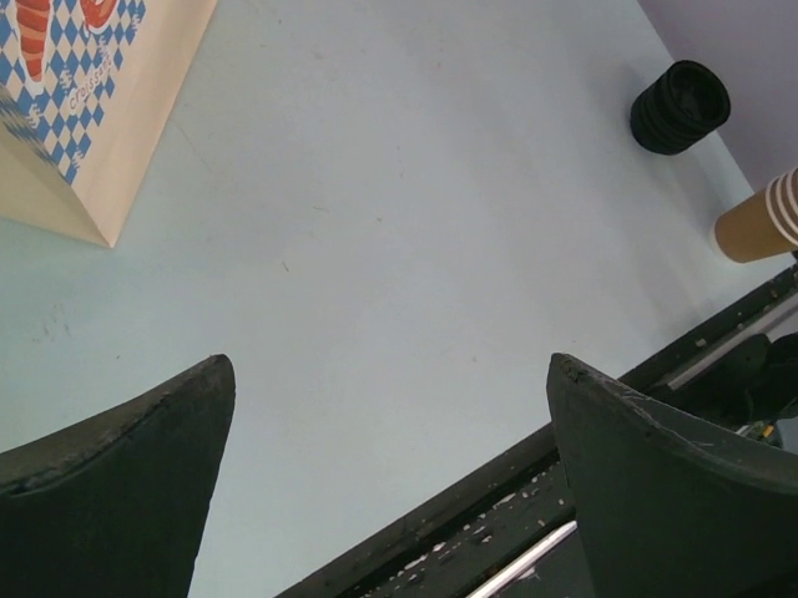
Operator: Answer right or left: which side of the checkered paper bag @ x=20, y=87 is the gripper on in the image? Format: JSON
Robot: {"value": "right"}
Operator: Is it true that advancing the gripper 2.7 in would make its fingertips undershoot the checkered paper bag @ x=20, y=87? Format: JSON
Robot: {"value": true}
